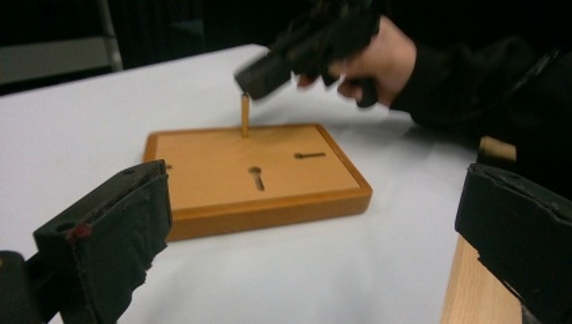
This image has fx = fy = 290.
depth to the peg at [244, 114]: 27cm
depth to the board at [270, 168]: 24cm
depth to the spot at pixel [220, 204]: 20cm
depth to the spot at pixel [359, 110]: 41cm
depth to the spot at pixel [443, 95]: 30cm
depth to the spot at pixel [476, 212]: 8cm
